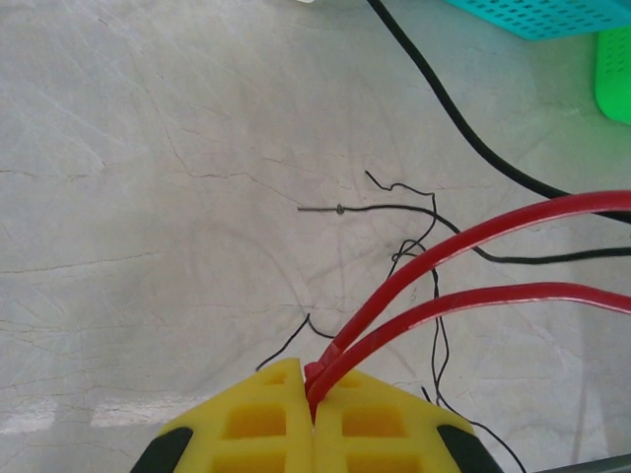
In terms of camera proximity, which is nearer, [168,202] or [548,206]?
[548,206]

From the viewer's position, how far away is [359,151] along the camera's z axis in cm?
28.6

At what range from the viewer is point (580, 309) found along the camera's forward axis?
0.400m

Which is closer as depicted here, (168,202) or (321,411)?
(321,411)

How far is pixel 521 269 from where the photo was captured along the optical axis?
36.1cm

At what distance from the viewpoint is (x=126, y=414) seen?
0.224m

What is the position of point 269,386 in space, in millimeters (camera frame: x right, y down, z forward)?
(-8, 29, 76)

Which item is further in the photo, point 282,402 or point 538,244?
point 538,244

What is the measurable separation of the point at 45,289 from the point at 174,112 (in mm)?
122

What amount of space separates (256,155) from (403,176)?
0.119 m

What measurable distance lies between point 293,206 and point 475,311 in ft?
0.633

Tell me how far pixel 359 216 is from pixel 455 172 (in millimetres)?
102

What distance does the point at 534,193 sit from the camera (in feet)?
1.206

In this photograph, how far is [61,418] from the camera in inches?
8.29

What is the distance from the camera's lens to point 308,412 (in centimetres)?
6.8

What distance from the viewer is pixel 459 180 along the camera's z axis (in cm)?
32.7

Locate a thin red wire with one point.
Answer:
(473,236)

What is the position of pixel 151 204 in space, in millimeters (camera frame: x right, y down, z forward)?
(-94, -20, 228)
